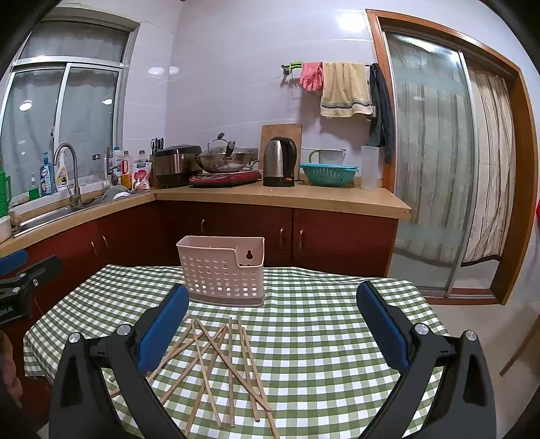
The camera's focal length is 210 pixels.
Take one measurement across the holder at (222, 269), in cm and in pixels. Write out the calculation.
Actual size ≈ 15.8 cm
Edge pixels: (220, 305), (221, 236)
Size in pixels = √((221 - 220)² + (305 - 236)²) = 69 px
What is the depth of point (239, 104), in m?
1.228
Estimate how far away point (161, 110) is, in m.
1.413
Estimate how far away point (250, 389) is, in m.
0.231
